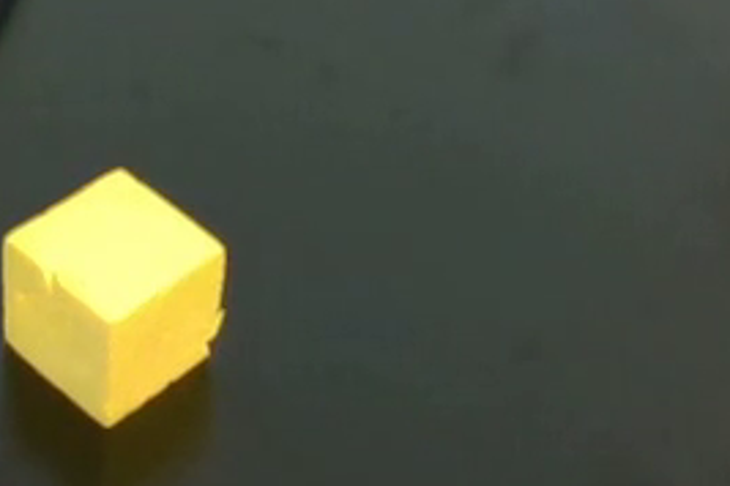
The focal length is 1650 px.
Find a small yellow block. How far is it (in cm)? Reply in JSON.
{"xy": [113, 279], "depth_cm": 34.4}
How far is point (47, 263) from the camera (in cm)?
34.5
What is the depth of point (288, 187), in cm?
41.8
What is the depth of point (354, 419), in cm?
36.4
